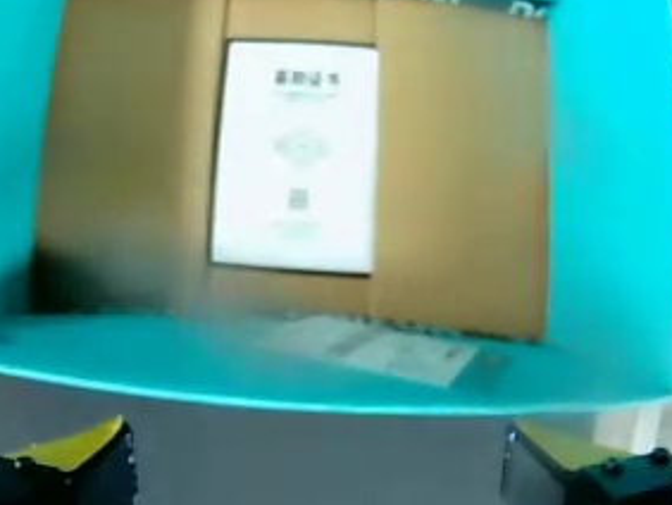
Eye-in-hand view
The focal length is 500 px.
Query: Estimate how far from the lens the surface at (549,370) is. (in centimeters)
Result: 25.5 centimeters.
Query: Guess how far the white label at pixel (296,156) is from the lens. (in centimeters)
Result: 34.4 centimeters.
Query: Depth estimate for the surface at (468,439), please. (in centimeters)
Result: 35.3 centimeters.
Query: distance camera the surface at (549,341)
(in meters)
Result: 0.336 meters.
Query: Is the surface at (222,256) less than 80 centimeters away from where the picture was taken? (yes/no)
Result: Yes.
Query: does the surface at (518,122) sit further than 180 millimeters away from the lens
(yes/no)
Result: Yes.
